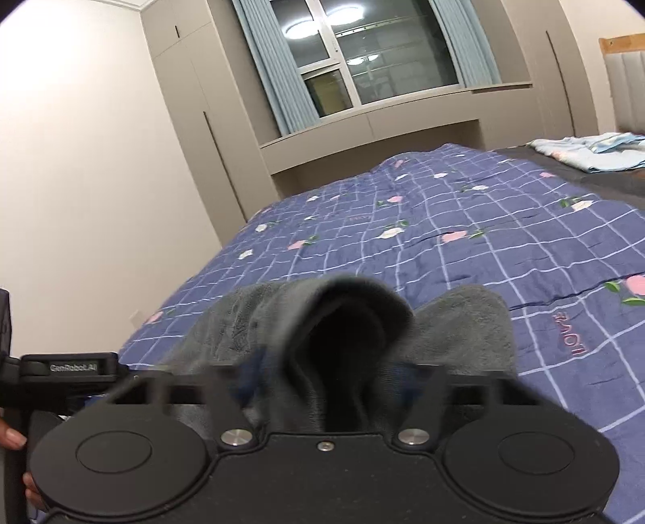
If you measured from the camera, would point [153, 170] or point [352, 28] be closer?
point [153, 170]
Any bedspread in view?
yes
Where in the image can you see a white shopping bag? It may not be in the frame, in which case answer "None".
None
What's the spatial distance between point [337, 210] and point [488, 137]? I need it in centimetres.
132.7 cm
